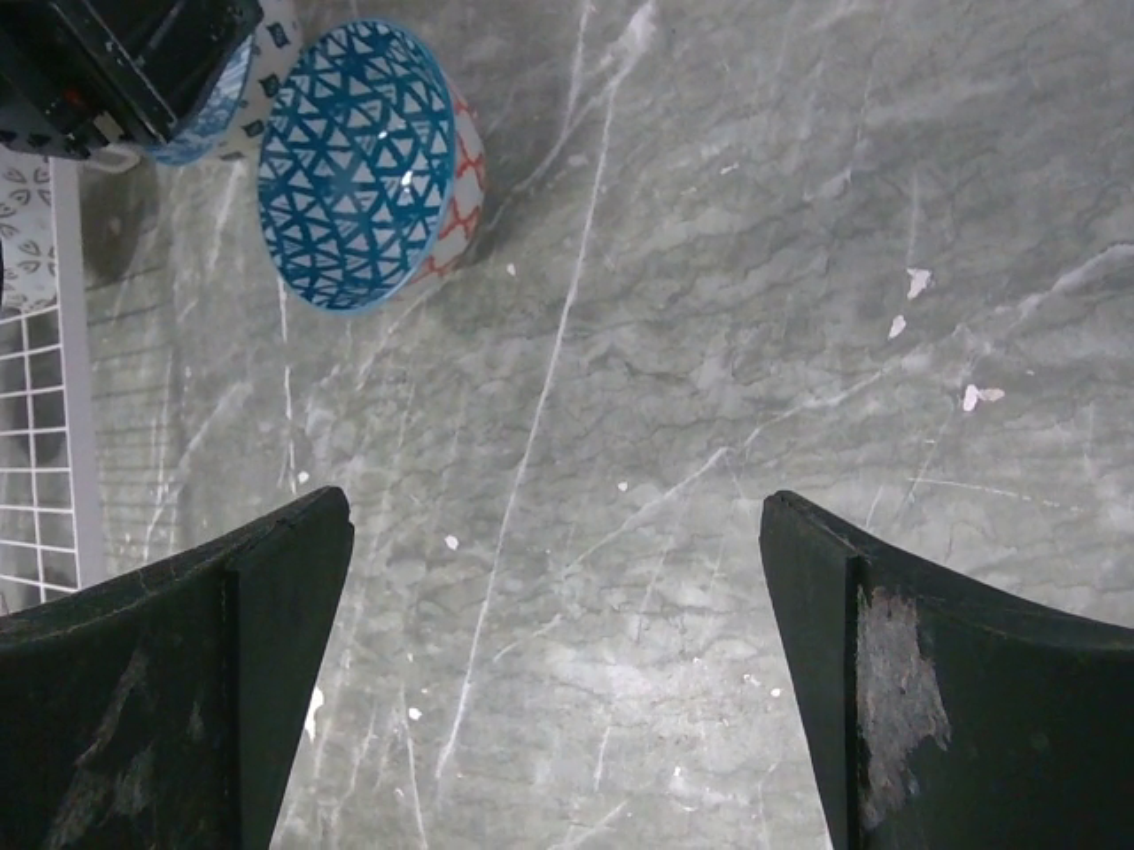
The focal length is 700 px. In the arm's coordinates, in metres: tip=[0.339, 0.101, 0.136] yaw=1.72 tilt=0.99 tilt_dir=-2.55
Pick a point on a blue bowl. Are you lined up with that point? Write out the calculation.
Blue bowl: at (357, 181)
Spot straight below the gripper: (755, 460)
Error right in the image ≈ -0.186 m
Error up in the image ≈ 0.125 m
Image right, in the arm's axes = (cos(yaw), sin(yaw)) = (cos(1.72), sin(1.72)) = (-0.149, 0.989)
Image up, in the arm's axes = (-sin(yaw), cos(yaw)) = (-0.989, -0.149)
Move = error right × image right + error up × image up = -0.186 × (-0.149, 0.989) + 0.125 × (-0.989, -0.149) = (-0.096, -0.203) m
Goal = tip + move = (0.339, 0.101) + (-0.096, -0.203) = (0.243, -0.102) m
Distance to move = √((-0.096)² + (-0.203)²) = 0.225 m
Lined up (within 0.02 m)? 0.225 ≥ 0.02, so no
